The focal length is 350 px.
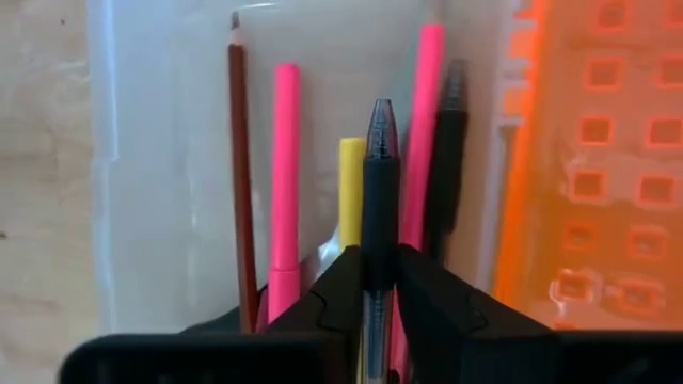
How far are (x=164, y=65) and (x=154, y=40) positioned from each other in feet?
0.04

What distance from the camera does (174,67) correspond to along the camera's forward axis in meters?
0.16

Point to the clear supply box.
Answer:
(161,172)

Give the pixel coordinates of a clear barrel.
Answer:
(381,181)

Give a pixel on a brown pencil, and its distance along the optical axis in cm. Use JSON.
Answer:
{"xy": [242, 172], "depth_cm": 14.6}

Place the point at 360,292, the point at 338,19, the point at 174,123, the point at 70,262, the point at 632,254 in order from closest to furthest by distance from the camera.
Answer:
the point at 360,292
the point at 632,254
the point at 338,19
the point at 174,123
the point at 70,262

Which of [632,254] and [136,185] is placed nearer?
[632,254]

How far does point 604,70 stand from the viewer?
0.11 m

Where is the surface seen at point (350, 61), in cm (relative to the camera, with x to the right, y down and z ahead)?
(0.2, -5.2, 13.3)

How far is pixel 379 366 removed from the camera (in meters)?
0.10

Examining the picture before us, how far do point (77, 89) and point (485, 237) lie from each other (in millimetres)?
210

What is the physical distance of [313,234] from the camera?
14.4 cm

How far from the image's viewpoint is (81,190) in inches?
7.28

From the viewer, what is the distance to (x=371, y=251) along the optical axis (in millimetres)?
97

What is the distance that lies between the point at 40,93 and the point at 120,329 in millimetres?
136

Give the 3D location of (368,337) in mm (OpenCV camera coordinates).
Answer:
(7, 42, 102)

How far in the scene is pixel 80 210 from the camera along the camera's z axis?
186mm

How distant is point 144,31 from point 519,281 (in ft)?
0.63

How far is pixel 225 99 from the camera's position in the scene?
0.15 m

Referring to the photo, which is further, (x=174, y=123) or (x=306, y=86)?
(x=174, y=123)
